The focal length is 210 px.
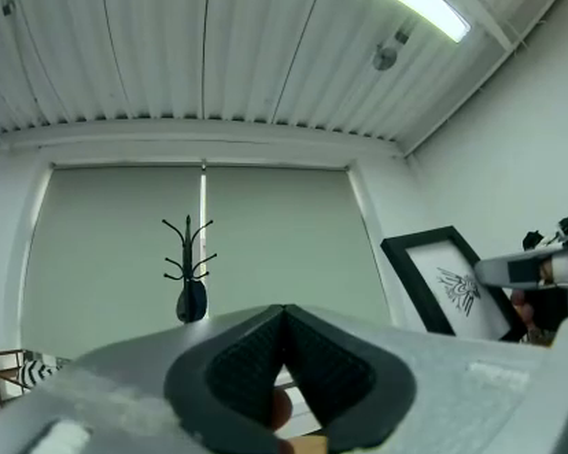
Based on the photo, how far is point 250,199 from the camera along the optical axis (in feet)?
6.479

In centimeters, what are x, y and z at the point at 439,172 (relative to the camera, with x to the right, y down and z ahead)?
(203.0, -65.9, 226.5)

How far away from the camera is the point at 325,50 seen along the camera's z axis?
4.240 feet

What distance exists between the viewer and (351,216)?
2256 millimetres

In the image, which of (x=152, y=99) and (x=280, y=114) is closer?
(x=152, y=99)

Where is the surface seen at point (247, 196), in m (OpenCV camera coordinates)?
(-0.356, -0.292, 1.977)

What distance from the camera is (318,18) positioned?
1036 millimetres

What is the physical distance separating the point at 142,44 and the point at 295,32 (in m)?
1.165

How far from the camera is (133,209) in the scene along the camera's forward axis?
1612mm

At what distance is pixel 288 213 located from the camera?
2041 mm

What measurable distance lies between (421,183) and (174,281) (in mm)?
3110

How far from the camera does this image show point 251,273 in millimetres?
1738

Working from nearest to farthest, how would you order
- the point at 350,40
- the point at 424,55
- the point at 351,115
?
the point at 350,40
the point at 424,55
the point at 351,115

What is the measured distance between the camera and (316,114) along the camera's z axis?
198.5cm

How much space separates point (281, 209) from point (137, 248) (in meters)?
1.364

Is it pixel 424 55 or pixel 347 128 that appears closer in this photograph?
pixel 424 55

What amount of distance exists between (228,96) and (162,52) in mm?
680

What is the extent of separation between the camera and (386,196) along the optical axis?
2.248m

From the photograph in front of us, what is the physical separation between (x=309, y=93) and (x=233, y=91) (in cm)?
71.6

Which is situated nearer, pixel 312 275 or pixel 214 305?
pixel 214 305

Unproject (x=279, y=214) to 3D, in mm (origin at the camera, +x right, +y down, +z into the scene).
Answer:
(-46, -119, 2004)

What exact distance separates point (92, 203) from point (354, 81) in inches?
108.32

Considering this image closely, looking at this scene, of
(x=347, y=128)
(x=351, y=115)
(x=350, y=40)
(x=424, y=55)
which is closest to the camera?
(x=350, y=40)
